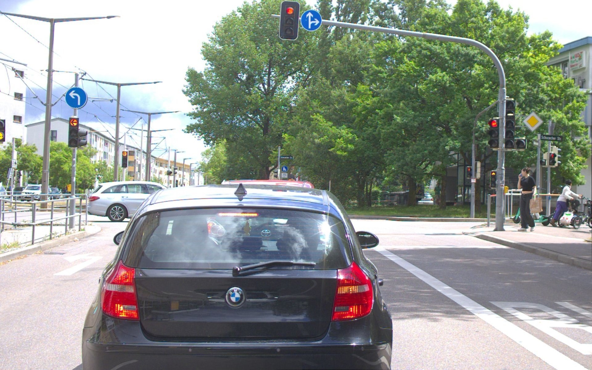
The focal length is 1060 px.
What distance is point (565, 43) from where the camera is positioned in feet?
190

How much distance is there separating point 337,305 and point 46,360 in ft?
12.8

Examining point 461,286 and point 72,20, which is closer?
point 461,286

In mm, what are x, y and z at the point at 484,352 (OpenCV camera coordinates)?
(1661, 1485, 9203)

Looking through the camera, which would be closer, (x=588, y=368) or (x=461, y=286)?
(x=588, y=368)

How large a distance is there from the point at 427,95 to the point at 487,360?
51.5 metres

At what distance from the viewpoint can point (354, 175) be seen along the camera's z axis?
2771 inches

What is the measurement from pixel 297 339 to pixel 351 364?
0.30 metres

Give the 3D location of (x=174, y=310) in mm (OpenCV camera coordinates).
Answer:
(-612, 655, 5387)

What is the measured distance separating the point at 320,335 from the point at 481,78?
2102 inches

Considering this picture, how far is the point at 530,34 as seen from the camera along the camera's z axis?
56.1 metres

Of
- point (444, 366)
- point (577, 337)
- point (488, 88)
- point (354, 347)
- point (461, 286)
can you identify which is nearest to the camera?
point (354, 347)

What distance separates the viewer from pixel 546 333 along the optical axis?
10.4 m

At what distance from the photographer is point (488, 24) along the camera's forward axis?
2279 inches

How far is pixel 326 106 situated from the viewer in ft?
242

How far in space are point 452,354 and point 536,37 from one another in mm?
51668

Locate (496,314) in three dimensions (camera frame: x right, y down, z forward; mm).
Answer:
(2275, 1479, 11849)

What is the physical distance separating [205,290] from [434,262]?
14077 mm

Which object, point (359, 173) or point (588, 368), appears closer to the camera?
point (588, 368)

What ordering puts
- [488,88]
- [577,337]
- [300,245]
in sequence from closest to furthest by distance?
[300,245] → [577,337] → [488,88]

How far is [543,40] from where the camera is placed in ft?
190

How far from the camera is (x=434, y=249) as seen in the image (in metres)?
22.6

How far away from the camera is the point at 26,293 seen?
1320 cm
